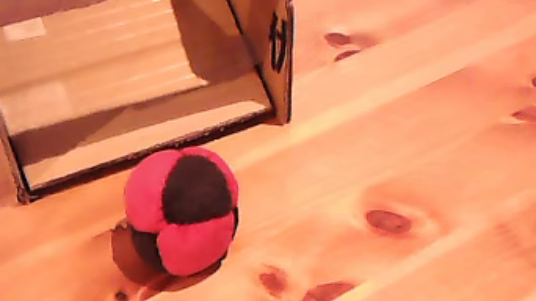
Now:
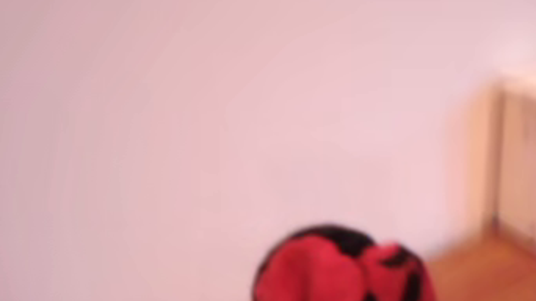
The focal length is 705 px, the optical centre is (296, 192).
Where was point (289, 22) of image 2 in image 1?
out of view
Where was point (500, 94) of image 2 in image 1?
out of view
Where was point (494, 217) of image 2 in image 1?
out of view
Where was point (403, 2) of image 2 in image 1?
out of view
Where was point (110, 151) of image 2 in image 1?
out of view
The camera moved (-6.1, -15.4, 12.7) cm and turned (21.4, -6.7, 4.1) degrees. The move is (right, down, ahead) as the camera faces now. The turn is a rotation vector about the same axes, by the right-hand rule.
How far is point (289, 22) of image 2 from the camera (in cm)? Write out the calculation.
In image 1: out of view, so can't triangulate
Depth ≈ 46.3 cm
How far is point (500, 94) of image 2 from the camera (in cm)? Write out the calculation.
In image 1: out of view, so can't triangulate
Depth ≈ 59.5 cm
